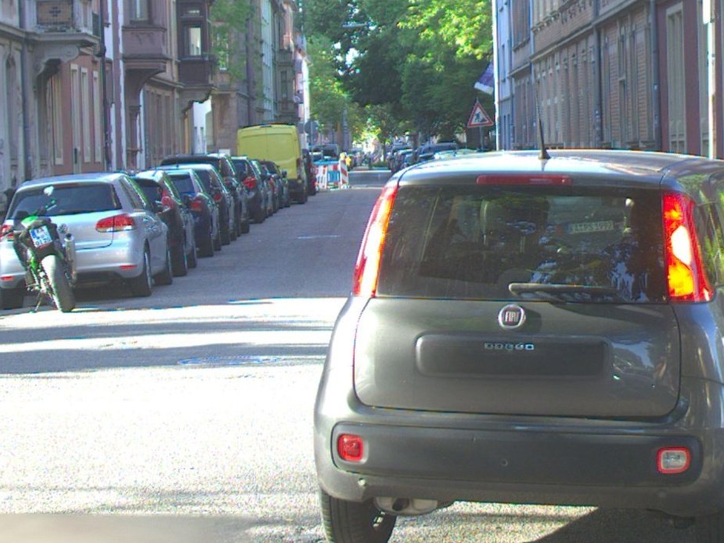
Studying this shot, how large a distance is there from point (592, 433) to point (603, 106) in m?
58.7

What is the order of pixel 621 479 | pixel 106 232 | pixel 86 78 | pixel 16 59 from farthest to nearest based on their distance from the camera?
pixel 86 78 > pixel 16 59 > pixel 106 232 > pixel 621 479

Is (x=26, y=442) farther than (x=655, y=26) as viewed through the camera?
No

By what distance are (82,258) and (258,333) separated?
642 centimetres

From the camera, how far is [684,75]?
46.9 meters

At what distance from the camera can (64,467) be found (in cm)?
1298

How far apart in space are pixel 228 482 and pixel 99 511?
943 mm

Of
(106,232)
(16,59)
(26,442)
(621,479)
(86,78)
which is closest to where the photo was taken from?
(621,479)

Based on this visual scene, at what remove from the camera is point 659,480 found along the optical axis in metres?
9.13

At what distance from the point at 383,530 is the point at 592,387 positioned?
989 mm

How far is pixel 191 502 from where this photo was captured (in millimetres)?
11676

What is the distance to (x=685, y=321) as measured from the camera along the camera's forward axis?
9.21 m

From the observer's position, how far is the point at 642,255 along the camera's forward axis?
9.16 m

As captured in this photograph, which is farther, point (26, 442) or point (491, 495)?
point (26, 442)

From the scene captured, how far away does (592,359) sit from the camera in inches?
362

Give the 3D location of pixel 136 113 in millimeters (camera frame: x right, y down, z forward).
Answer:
(-6006, -4162, 71030)

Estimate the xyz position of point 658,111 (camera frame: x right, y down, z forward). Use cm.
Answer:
(584, -312, 5235)

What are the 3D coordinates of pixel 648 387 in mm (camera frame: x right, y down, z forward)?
(991, 399, 9184)

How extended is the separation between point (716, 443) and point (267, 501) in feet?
9.99

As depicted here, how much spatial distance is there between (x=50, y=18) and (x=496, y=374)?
44.7 m

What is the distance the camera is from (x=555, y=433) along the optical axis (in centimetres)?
922

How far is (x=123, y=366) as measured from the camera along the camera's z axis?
62.4 feet

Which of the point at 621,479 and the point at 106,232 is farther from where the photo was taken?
the point at 106,232
